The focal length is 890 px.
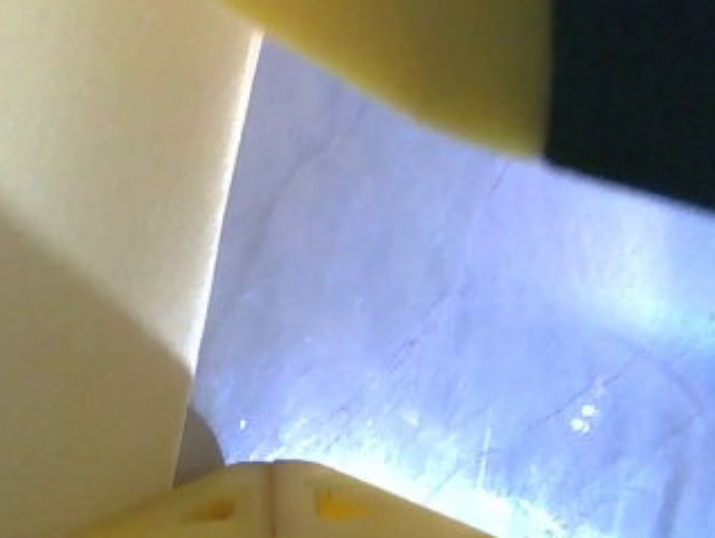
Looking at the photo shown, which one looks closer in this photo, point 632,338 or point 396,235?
point 396,235

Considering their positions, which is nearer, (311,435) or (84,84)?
(84,84)

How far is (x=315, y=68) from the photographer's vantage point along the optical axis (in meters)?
0.08

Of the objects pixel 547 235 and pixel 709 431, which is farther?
pixel 709 431

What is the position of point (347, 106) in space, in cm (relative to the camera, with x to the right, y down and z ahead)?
(-0.1, -1.7, 9.0)

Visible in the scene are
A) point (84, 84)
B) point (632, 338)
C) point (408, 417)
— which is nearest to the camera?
point (84, 84)

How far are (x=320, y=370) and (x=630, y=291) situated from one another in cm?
9.7

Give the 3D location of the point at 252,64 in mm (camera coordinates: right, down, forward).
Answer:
(-9, -18, 77)

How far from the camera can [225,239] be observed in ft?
0.27

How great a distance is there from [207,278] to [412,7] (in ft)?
0.16

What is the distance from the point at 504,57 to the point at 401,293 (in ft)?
0.25

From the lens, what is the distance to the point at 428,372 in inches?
4.80

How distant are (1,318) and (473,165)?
67 millimetres

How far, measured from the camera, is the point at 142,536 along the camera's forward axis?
0.249 ft

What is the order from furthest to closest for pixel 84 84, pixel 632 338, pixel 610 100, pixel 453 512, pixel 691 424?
pixel 691 424, pixel 632 338, pixel 453 512, pixel 84 84, pixel 610 100

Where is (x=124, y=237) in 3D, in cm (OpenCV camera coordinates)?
(-1.9, -0.3, 7.1)

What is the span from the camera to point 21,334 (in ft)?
0.22

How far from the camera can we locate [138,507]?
81 millimetres

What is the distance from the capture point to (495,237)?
4.93 inches

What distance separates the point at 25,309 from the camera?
6.6cm

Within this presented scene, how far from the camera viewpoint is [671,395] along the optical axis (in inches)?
8.97

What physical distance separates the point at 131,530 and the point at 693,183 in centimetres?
5.8
